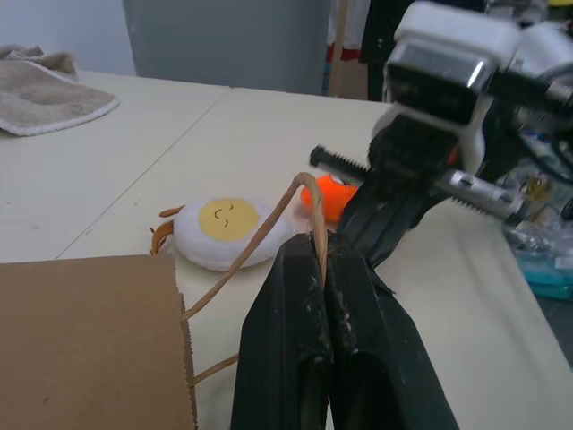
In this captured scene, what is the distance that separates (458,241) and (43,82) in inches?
26.12

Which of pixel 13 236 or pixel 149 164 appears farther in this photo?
pixel 149 164

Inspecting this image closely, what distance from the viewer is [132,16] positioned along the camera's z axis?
0.940m

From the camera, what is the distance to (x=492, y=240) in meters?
0.348

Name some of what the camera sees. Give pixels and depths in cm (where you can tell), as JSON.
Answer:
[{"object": "egg toy", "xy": [226, 231], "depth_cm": 27.2}, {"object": "carrot toy", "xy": [326, 194]}]

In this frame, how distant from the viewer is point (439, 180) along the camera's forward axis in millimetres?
188

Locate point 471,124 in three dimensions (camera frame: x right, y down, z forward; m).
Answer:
(0.089, -0.045, 0.172)

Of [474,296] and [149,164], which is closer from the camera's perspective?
[474,296]

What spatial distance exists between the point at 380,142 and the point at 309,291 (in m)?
0.150

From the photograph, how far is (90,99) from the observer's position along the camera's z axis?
23.34 inches

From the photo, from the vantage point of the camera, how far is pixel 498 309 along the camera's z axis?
0.911 ft

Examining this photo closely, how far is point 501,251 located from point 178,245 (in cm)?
29.3

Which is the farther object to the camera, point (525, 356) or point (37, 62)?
point (37, 62)

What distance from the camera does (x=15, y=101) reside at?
52.2 cm

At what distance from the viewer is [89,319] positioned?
0.431ft

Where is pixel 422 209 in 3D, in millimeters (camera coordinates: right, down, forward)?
(76, -4, 203)

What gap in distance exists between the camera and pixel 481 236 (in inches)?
13.84

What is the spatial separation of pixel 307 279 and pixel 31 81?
69.4 cm
